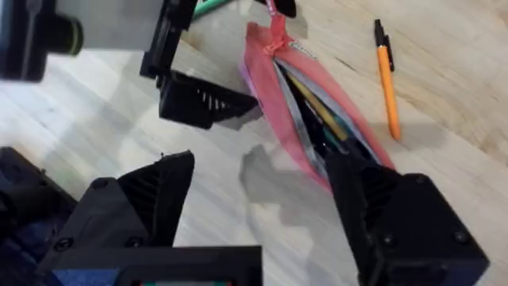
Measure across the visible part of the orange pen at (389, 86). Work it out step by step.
Actual size: about 14.4 cm
Edges: (379, 19), (398, 139)
Apparent size = sqrt((398 - 379)^2 + (139 - 19)^2) = 121 px
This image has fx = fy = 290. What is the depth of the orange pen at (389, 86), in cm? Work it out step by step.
Depth = focal length * actual size / apparent size = 290 * 14.4 / 121 = 34.5 cm
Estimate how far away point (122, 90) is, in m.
0.418
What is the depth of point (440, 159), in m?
0.344
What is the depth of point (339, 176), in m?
0.162
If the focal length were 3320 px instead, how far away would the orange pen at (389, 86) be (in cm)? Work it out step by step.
Depth = focal length * actual size / apparent size = 3320 * 14.4 / 121 = 395.1 cm
